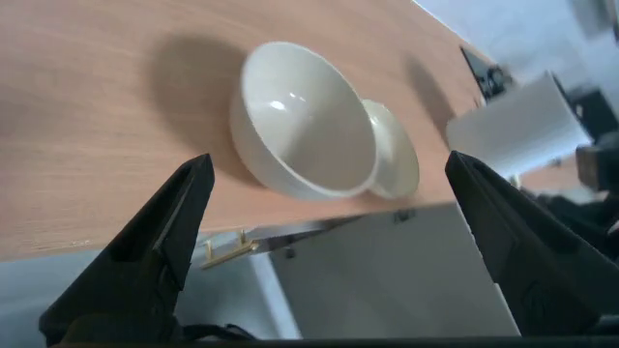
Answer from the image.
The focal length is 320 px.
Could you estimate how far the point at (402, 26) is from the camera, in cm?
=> 67.7 cm
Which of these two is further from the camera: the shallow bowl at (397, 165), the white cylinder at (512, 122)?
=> the white cylinder
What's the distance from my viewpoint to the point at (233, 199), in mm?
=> 273 mm
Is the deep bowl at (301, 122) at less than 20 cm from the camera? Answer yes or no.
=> no
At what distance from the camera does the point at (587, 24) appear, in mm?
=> 1032 mm
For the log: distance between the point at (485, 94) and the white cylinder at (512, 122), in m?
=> 0.460 m
